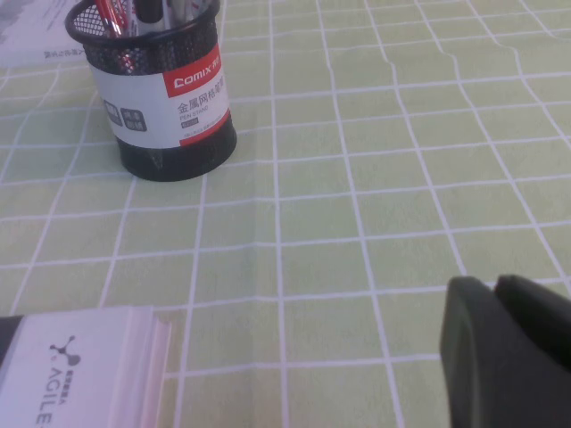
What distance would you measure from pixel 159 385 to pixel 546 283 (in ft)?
0.64

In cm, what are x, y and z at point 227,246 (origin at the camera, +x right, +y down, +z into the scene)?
(-3.0, 1.5, 30.7)

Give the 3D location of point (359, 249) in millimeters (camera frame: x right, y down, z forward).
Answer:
(45, 16, 297)

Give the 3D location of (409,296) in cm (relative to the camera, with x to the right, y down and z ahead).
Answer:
(6.5, 3.9, 27.0)

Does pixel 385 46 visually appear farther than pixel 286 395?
Yes

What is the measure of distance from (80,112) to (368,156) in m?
0.23

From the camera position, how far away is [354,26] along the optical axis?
1.646 ft

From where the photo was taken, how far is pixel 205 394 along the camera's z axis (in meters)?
0.24

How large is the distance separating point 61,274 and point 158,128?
0.10m

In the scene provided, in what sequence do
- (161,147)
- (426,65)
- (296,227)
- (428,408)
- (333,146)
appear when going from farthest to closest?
(426,65) → (333,146) → (161,147) → (296,227) → (428,408)

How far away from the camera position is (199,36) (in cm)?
30.5

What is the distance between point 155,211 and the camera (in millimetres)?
334

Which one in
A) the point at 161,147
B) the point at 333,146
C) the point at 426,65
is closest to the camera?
the point at 161,147

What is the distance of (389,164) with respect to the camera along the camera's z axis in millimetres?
349

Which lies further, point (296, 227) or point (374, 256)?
point (296, 227)

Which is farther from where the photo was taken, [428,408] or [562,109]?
[562,109]

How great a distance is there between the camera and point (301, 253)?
11.72 inches

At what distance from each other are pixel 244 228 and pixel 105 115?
17.7 cm

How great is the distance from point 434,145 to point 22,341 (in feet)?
0.88

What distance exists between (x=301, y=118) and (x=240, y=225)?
0.12 meters

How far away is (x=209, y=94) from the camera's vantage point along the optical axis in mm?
331

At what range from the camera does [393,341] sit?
0.25 m

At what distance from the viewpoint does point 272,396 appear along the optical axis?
9.35 inches
